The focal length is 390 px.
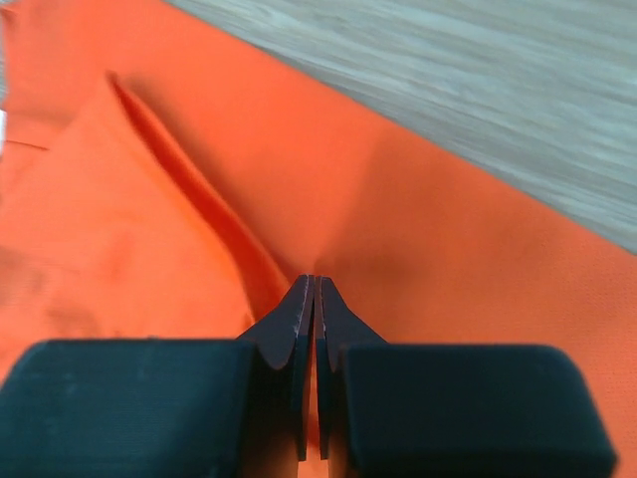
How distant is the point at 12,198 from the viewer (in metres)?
0.19

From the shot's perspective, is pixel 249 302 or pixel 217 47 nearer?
pixel 249 302

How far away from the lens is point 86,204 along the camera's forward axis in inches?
7.15

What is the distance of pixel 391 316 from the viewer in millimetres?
158

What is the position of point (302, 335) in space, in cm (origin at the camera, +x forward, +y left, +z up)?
(8.8, 0.4, -2.2)

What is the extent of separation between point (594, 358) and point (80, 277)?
0.22 m

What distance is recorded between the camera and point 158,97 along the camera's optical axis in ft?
0.61

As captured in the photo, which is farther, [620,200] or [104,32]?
[104,32]

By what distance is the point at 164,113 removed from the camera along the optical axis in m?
0.18

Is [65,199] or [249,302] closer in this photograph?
[249,302]

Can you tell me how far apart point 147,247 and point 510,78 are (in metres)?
0.17

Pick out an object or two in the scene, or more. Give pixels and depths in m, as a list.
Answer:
- orange t-shirt (449, 258): 0.156 m

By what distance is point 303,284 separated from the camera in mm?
132

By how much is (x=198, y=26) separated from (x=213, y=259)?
11.1cm

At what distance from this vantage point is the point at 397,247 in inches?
6.27

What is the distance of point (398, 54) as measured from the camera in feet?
0.54

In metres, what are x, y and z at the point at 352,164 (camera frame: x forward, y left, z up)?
(0.164, -0.014, 0.031)

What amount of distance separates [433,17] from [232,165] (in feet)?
0.35
